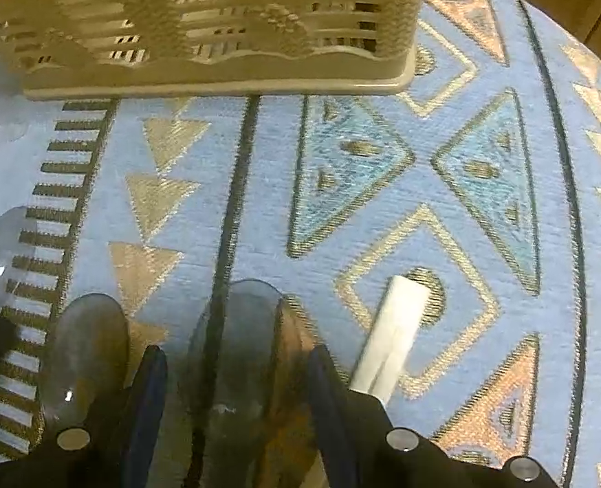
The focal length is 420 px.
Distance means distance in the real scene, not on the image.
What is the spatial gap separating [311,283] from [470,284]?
5.5 centimetres

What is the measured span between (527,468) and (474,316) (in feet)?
0.225

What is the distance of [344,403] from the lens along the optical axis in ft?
0.313

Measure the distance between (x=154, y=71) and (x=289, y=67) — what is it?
0.177 feet

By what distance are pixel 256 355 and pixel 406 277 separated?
0.183 ft

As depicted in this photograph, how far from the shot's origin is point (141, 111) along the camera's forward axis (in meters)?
0.164

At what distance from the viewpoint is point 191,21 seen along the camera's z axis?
0.128 m

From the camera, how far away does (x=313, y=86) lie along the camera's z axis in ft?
0.523

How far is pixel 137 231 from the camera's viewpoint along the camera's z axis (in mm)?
146

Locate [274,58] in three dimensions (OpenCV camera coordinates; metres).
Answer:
(-0.008, -0.069, 0.148)

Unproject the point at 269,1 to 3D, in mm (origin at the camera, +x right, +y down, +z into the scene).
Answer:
(-7, -78, 121)

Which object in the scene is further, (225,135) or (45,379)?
(225,135)

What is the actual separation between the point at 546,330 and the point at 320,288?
0.084 meters

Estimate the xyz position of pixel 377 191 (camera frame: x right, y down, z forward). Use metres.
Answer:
(0.028, -0.019, 0.149)

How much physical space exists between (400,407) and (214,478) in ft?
0.209

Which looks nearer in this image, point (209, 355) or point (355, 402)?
point (355, 402)

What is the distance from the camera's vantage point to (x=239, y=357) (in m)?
0.132

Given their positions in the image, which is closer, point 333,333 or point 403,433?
point 403,433

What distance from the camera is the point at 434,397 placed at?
12.6cm

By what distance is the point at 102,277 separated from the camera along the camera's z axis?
0.141 m

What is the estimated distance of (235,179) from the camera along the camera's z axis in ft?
0.498

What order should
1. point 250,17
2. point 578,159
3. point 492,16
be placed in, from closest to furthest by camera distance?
point 250,17, point 578,159, point 492,16

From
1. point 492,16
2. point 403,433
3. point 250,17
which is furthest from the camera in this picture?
point 492,16
